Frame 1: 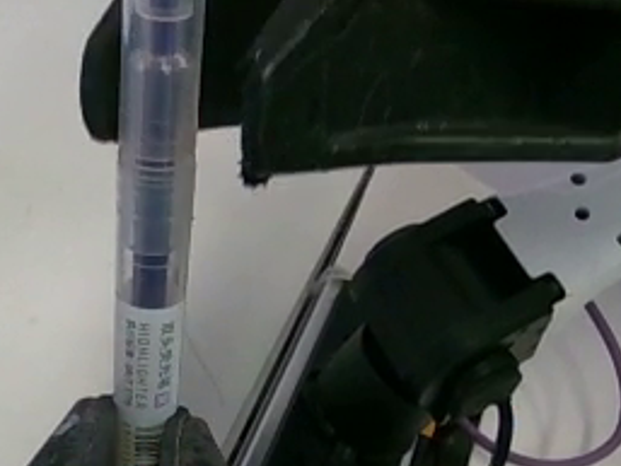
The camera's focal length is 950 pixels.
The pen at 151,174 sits 131 mm from the camera.
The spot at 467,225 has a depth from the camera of 449 mm.
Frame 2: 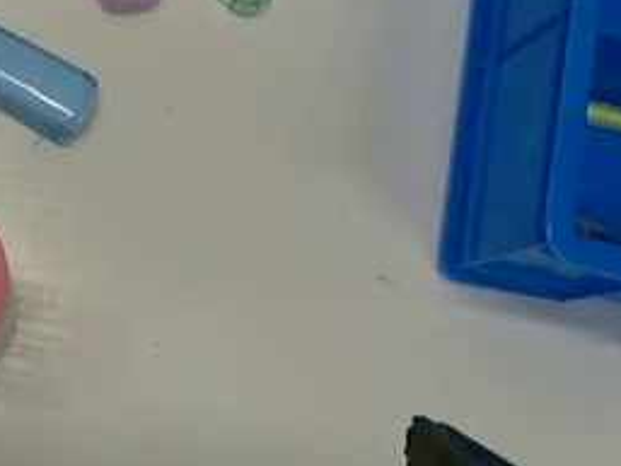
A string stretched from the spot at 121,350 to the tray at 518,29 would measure 186 mm.
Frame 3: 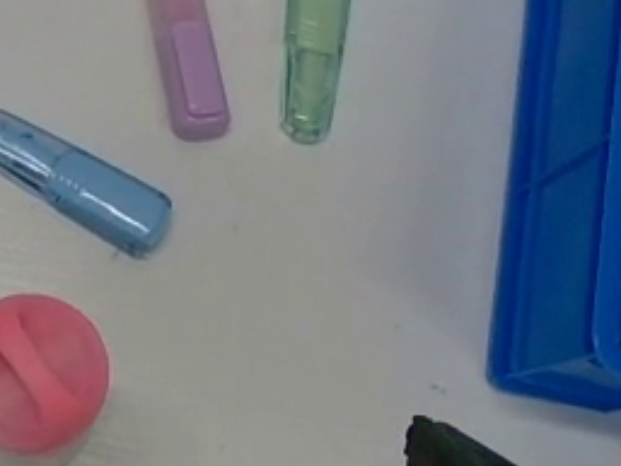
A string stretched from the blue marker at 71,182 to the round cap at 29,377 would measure 149 mm.
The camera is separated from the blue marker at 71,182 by 361 mm.
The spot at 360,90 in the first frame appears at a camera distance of 116 mm.
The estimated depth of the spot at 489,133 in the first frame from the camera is 139 mm.
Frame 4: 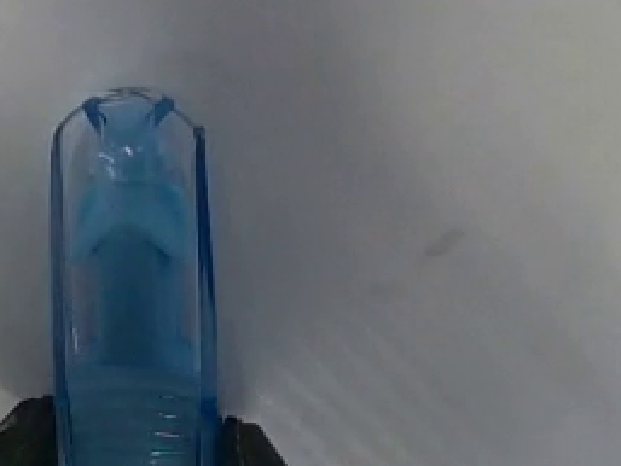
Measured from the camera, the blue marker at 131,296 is 137 mm away.
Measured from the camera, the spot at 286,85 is 138 mm away.
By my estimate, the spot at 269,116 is 139 mm from the camera.
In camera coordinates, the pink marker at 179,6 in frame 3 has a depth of 398 mm.
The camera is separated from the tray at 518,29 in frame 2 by 366 mm.
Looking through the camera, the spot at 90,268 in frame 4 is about 136 mm away.
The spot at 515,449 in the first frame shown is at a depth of 594 mm.
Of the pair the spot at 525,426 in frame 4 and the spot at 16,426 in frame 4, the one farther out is the spot at 525,426 in frame 4.
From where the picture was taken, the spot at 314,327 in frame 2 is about 366 mm away.
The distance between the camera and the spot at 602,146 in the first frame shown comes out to 154 mm.
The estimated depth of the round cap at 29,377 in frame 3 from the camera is 225 mm.
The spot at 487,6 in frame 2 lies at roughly 397 mm from the camera.
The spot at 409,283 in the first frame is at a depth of 441 mm.
